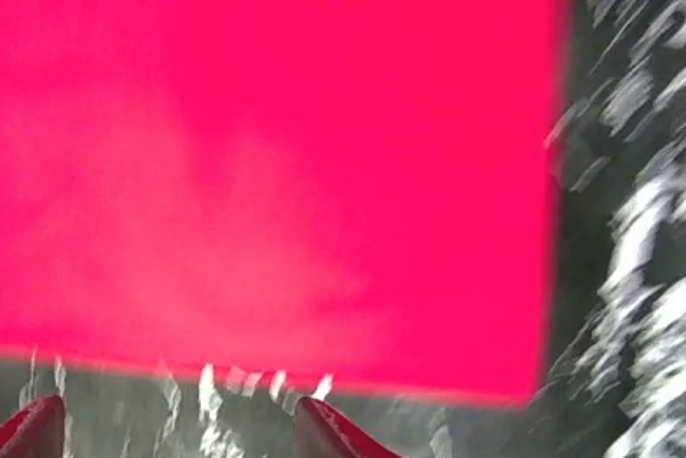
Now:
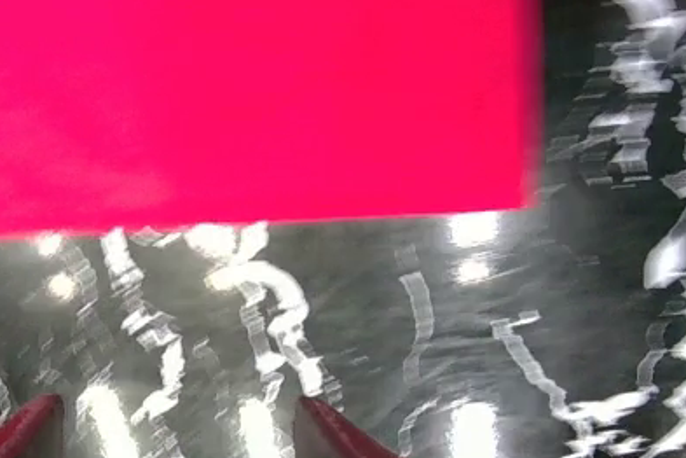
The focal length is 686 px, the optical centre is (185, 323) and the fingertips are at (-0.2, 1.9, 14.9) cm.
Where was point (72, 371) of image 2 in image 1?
out of view
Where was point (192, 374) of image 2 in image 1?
out of view
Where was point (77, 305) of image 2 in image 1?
[161, 417]
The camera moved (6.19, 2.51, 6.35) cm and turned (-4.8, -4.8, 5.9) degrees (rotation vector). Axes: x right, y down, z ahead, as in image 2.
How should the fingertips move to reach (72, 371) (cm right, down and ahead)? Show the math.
Match in image 1: out of view, so can't triangulate
Estimated depth ~ 29.2 cm
Right of the camera = (x - centre x) * depth / focal length = (72 - 185) * 29.2 / 686 = -4.8 cm
Down from the camera = (y - centre y) * depth / focal length = (371 - 323) * 29.2 / 686 = 2.0 cm
Offset = (right, down, depth) - fingertips = (-4.8, 2.0, 29.2) - (-0.2, 1.9, 14.9) = (-4.6, 0.1, 14.3) cm
Between the fingers? no
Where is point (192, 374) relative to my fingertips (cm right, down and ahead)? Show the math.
Match in image 1: out of view, so can't triangulate
Estimated depth ~ 26.9 cm
Right of the camera = (x - centre x) * depth / focal length = (192 - 185) * 26.9 / 686 = 0.3 cm
Down from the camera = (y - centre y) * depth / focal length = (374 - 323) * 26.9 / 686 = 2.0 cm
Offset = (right, down, depth) - fingertips = (0.3, 2.0, 26.9) - (-0.2, 1.9, 14.9) = (0.5, 0.1, 12.0) cm
Between the fingers? no
